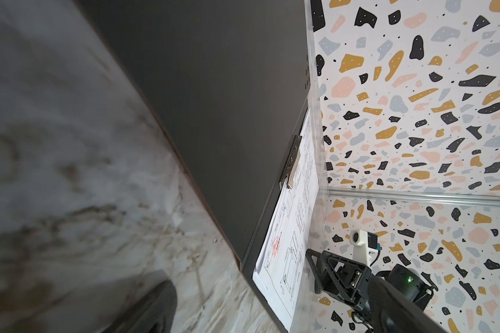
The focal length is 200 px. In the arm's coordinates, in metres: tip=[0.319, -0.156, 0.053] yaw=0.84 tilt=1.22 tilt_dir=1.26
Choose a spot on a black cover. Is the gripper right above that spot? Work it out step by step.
Black cover: pixel (221, 117)
Going straight down, the gripper lands at: (199, 274)
Offset right in the picture ≈ 0.013 m
Offset up in the picture ≈ 0.083 m
Picture right, in the arm's axes = (cos(yaw), sin(yaw)) = (cos(0.84), sin(0.84)) = (0.667, 0.745)
Picture up, in the arm's axes = (-sin(yaw), cos(yaw)) = (-0.745, 0.667)
Move = offset right · picture right + offset up · picture up = 0.013 · (0.667, 0.745) + 0.083 · (-0.745, 0.667) = (-0.053, 0.065) m
Goal = tip + move = (0.319, -0.156) + (-0.053, 0.065) = (0.266, -0.091) m
Distance to move = √((-0.053)² + 0.065²) = 0.084 m
Lined up (within 0.02 m)? 0.084 ≥ 0.02, so no
